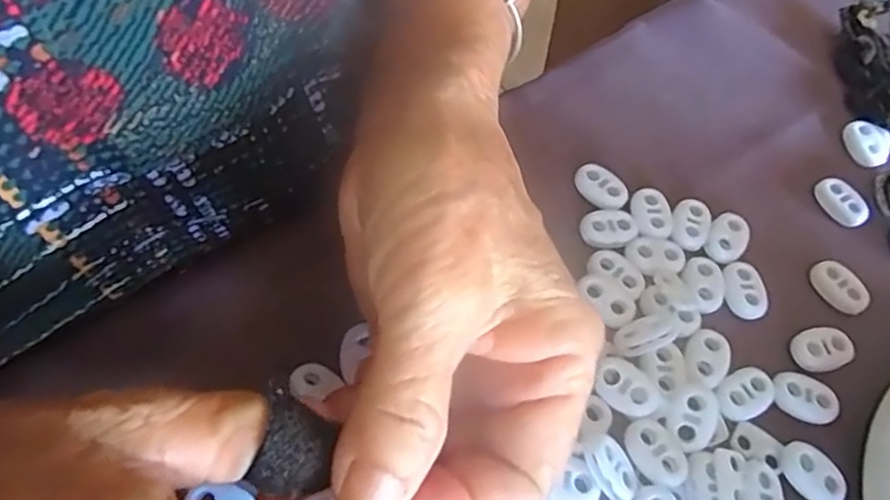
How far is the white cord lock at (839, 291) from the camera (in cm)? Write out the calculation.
Opposite edges: (815, 264), (863, 311)
True span ≈ 2.6 cm
Apparent span = √((863 − 815)² + (311 − 264)²) = 67 px
Focal length ≈ 660 px
Distance from the camera = focal length × true span / apparent span = 660 × 2.6 / 67 = 25.6 cm
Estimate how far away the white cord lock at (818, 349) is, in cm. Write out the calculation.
Opposite edges: (789, 348), (854, 349)
True span ≈ 2.3 cm
Apparent span = √((854 − 789)² + (349 − 348)²) = 65 px
Distance from the camera = focal length × true span / apparent span = 660 × 2.3 / 65 = 23.4 cm
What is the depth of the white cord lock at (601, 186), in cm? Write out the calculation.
Opposite edges: (576, 171), (625, 204)
True span ≈ 2.3 cm
Apparent span = √((625 − 576)² + (204 − 171)²) = 59 px
Distance from the camera = focal length × true span / apparent span = 660 × 2.3 / 59 = 25.7 cm
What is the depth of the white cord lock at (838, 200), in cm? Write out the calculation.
Opposite edges: (820, 180), (863, 223)
True span ≈ 2.5 cm
Apparent span = √((863 − 820)² + (223 − 180)²) = 61 px
Distance from the camera = focal length × true span / apparent span = 660 × 2.5 / 61 = 27.0 cm
